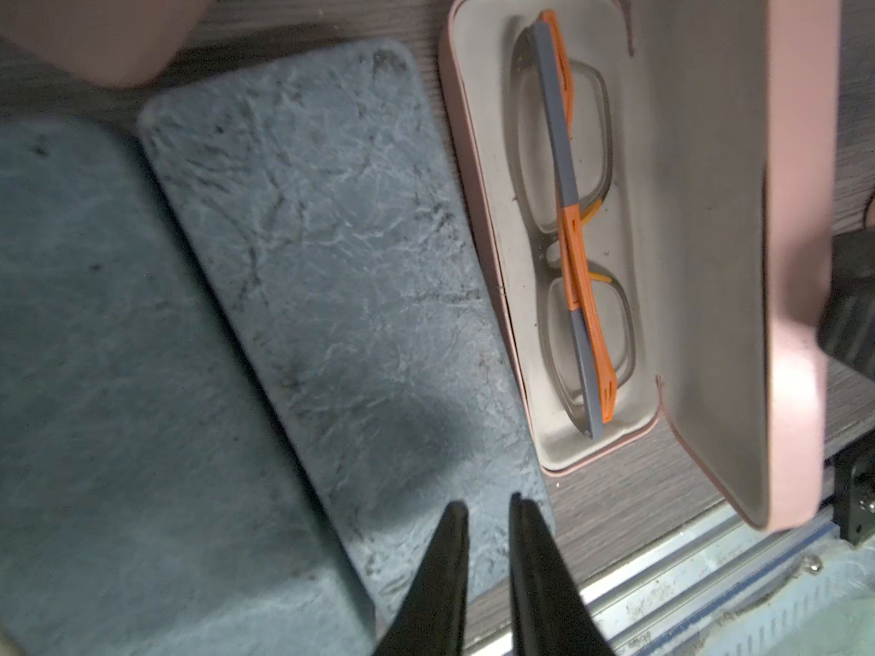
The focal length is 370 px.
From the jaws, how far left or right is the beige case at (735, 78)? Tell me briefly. Should be 5.6 centimeters right.
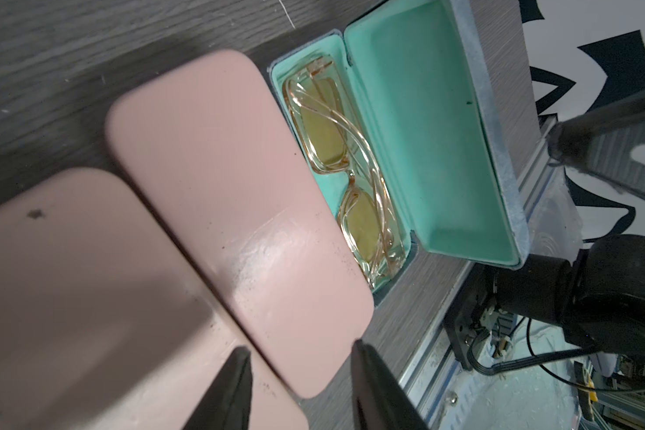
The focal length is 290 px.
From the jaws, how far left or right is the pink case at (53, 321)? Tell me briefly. Should be 7.4 centimeters left.
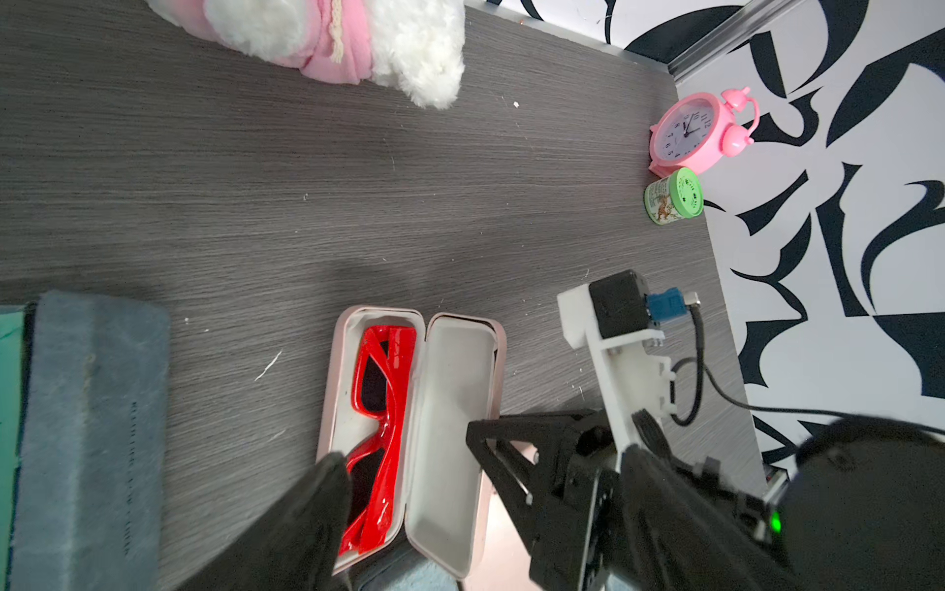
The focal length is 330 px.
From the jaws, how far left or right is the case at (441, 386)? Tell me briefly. Should be 2.9 centimeters left.
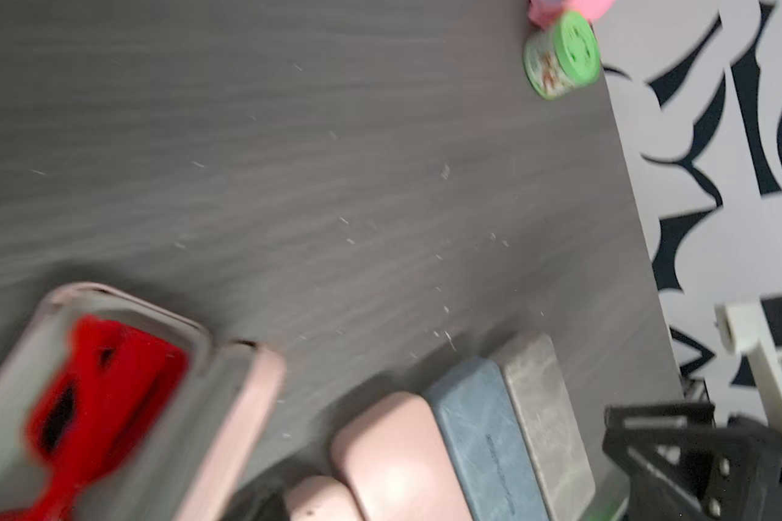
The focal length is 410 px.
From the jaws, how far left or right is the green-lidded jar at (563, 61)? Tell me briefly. Should be 11.3 centimeters right.
